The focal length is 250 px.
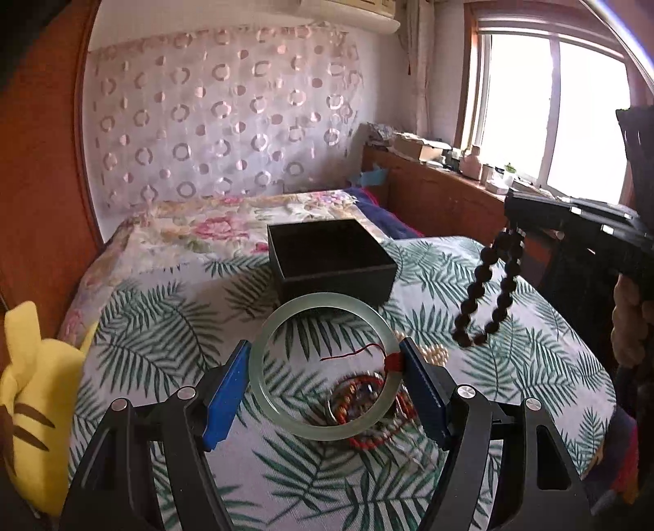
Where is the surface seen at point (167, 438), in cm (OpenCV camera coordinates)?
(-4.2, 4.2, 4.6)

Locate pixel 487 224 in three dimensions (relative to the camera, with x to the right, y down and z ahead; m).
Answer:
(0.924, -0.307, 1.212)

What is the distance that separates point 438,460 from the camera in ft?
0.488

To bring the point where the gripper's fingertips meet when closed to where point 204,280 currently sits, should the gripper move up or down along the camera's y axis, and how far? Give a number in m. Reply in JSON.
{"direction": "up", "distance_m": 0.031}

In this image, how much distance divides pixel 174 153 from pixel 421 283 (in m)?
2.022

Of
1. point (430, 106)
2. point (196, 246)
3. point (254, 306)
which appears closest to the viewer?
point (254, 306)

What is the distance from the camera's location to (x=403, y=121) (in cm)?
194.4

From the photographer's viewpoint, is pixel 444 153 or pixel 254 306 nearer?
pixel 254 306

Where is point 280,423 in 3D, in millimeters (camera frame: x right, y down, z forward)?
(-20, 62, 94)

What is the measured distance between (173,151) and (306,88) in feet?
3.860

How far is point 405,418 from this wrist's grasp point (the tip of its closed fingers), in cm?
10.4

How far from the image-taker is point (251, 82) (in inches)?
56.73

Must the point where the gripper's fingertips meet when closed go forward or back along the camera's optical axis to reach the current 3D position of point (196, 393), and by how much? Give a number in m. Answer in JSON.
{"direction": "back", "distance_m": 0.063}

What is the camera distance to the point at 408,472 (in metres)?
0.143

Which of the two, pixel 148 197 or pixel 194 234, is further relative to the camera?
pixel 148 197

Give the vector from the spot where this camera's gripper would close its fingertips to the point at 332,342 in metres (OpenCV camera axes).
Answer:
(0.006, 0.031, 0.118)

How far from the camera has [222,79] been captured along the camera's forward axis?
133.3 cm

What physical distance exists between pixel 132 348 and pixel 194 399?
0.225 meters

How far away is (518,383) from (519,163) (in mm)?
1887

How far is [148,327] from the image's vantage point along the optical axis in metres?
0.234

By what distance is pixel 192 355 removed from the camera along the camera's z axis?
21.5cm

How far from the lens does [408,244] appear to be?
0.435 m

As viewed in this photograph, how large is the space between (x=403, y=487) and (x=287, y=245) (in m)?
0.309

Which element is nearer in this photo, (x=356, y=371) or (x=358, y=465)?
(x=358, y=465)

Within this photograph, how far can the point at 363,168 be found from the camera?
86.88 inches

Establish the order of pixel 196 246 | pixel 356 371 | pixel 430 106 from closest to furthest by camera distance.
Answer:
pixel 356 371 → pixel 196 246 → pixel 430 106

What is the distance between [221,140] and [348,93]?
1.145m
